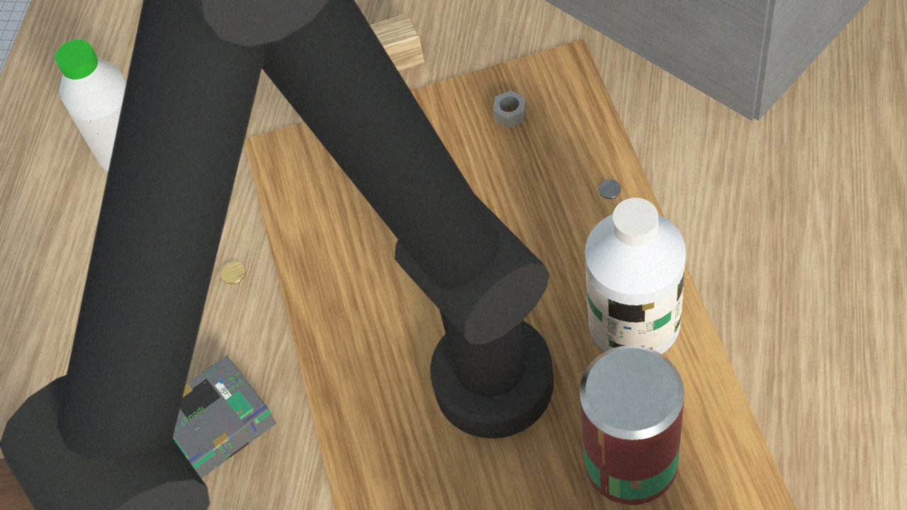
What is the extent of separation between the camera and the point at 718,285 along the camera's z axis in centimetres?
100.6

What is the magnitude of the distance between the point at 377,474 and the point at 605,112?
0.363 metres

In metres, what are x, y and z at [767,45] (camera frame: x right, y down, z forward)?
(0.239, -0.159, 1.003)

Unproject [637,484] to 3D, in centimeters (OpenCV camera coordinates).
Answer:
(12.3, 15.4, 88.3)

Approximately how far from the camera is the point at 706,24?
103.2 cm

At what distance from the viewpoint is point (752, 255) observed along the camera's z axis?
3.335ft

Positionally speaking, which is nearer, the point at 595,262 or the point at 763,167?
the point at 595,262

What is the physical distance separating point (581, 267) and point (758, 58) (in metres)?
0.211

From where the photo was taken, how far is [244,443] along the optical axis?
975mm

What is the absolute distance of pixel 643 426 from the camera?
32.25 inches

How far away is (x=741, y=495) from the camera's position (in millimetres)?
916

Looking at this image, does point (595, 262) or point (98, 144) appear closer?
point (595, 262)

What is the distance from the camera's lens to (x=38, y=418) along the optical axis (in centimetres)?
58.8

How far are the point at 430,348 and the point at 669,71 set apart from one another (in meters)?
0.323

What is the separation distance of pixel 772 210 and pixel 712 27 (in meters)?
0.151

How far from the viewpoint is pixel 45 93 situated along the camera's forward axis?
3.884 feet

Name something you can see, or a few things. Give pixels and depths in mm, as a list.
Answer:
- can (631, 423): 821 mm
- nut (507, 102): 1110 mm

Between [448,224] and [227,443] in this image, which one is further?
[227,443]
